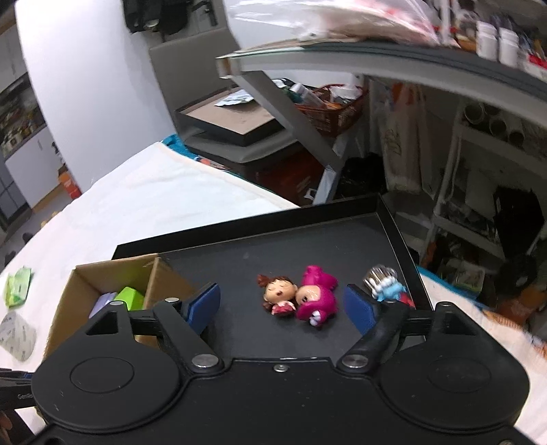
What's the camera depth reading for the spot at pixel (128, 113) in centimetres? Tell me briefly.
I'd estimate 131.0 centimeters.
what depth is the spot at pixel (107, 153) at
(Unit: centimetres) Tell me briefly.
The depth is 132.1 centimeters.
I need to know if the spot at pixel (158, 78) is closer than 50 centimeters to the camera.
no
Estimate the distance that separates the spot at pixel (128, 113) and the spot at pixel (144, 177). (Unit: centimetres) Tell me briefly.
It's about 115.2 centimeters.
